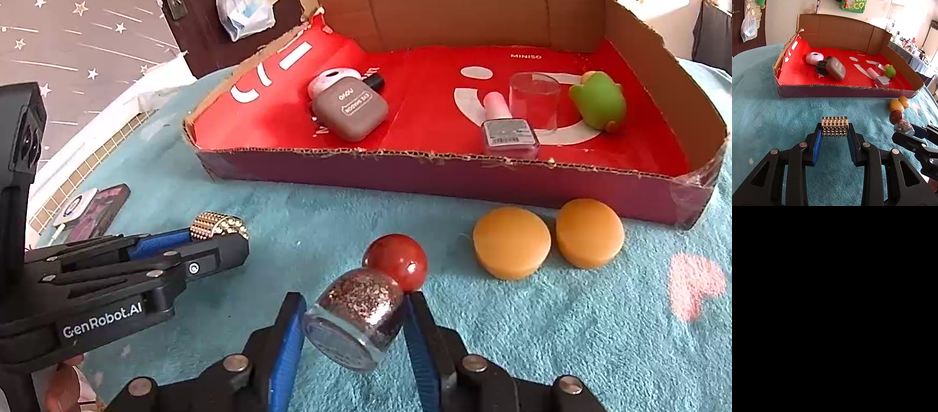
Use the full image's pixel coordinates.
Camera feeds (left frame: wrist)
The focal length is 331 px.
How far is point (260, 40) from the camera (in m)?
1.114
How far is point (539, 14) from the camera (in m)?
0.269
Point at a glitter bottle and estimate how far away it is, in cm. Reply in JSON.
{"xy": [359, 324], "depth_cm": 9.9}
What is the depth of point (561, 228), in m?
0.136
